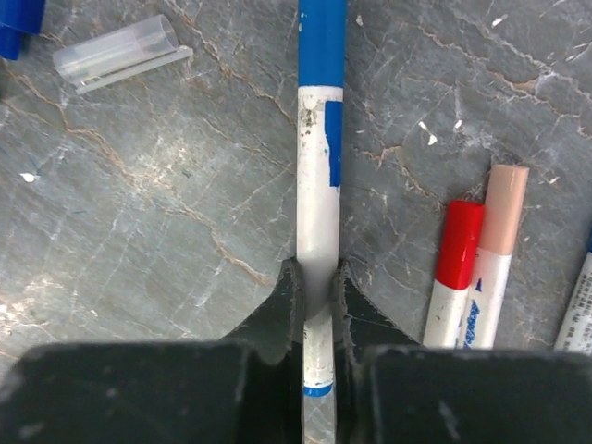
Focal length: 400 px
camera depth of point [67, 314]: 6.8 inches
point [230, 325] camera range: 6.4 inches
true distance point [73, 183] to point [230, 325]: 3.2 inches
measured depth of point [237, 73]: 5.6 inches
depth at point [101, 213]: 6.3 inches
